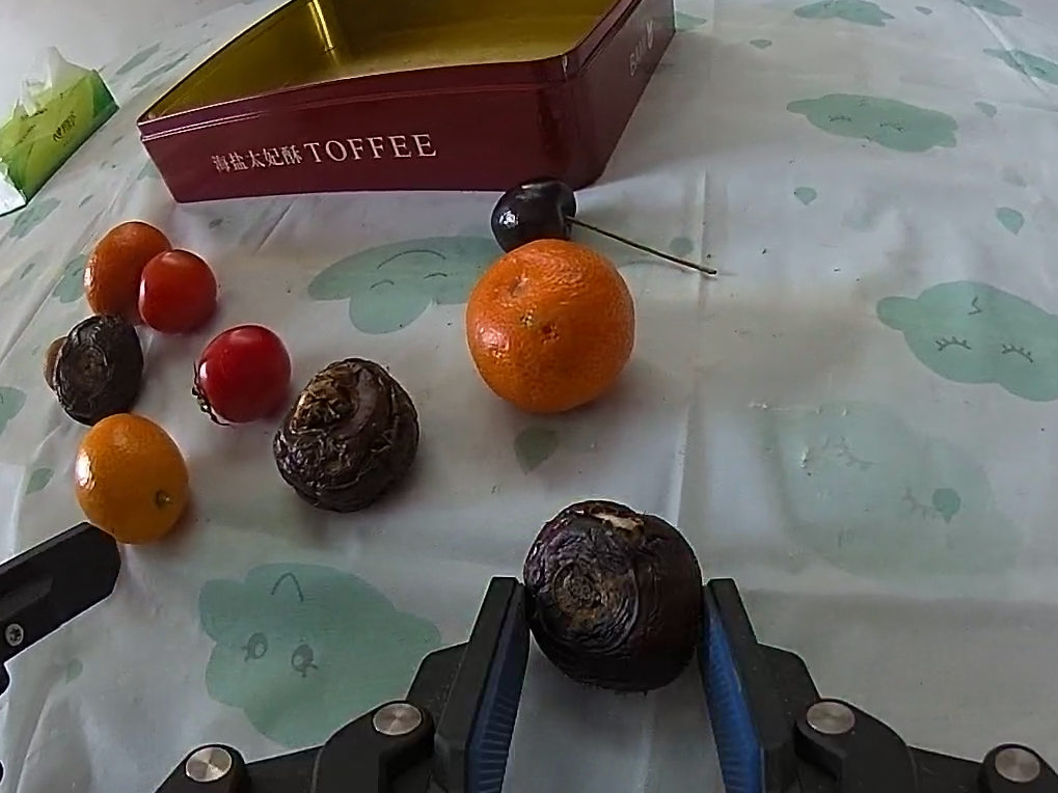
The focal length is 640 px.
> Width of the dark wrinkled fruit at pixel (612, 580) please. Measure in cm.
Roughly 3cm.
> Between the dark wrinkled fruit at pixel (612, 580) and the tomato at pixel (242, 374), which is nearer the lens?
It looks like the dark wrinkled fruit is nearer.
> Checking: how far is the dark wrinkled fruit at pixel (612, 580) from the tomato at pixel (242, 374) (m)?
I'd say 0.12m.
